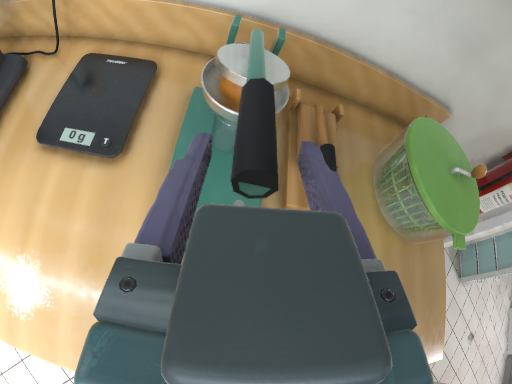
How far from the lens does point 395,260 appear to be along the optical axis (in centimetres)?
45.2

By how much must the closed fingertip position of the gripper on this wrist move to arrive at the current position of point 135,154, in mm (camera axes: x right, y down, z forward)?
(-190, -31, 210)

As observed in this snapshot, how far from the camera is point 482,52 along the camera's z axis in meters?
0.358

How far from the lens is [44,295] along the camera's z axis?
10.29 inches

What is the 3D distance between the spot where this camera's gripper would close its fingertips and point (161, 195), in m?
0.080

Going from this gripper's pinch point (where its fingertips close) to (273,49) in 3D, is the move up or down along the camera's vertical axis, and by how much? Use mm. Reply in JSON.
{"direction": "up", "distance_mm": 167}

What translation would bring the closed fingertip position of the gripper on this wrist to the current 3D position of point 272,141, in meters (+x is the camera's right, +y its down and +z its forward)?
(0.009, 0.000, -0.024)

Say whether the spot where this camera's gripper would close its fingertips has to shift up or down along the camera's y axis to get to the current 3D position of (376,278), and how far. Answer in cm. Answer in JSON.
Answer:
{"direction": "down", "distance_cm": 5.2}

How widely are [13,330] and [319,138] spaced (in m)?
0.586

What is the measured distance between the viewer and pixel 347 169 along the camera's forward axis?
491 mm

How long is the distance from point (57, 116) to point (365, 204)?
586mm

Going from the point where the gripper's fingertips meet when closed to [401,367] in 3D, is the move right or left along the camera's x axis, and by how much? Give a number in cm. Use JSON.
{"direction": "right", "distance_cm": 3.2}

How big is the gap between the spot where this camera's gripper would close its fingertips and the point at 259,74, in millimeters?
77

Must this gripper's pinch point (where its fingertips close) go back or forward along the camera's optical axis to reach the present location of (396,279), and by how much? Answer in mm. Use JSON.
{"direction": "back", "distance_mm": 102}

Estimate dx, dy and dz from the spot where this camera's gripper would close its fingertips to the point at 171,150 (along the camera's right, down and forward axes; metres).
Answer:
(-0.135, -0.038, 0.231)

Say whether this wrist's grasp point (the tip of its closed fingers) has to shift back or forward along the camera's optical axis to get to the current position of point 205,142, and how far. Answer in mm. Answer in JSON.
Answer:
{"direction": "back", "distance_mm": 18}

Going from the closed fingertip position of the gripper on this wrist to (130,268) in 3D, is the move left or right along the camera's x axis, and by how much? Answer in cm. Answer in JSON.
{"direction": "left", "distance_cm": 3.3}

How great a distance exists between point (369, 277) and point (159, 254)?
63 millimetres

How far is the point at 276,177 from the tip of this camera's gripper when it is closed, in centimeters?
4.4

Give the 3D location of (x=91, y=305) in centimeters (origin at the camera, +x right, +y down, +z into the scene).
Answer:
(-22.5, 15.5, 28.2)
